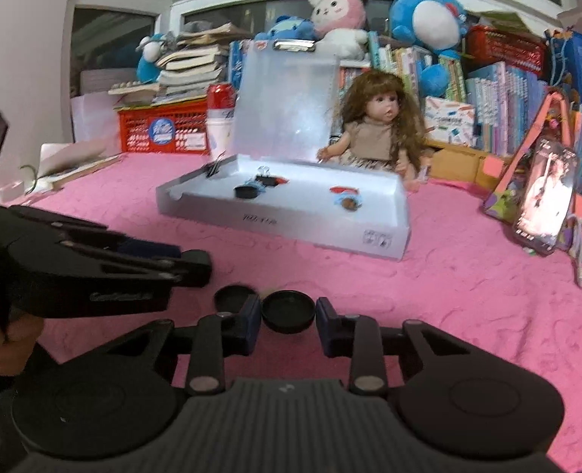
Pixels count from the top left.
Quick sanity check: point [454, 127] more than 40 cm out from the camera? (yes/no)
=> yes
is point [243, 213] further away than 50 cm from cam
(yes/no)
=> no
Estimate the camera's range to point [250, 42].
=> Estimated at 56 cm.
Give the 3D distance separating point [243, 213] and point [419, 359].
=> I get 25 cm.
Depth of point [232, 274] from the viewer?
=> 24 cm.
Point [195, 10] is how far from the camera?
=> It's roughly 74 cm from the lens.
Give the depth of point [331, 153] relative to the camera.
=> About 55 cm.
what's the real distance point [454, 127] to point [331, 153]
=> That's roughly 29 cm.
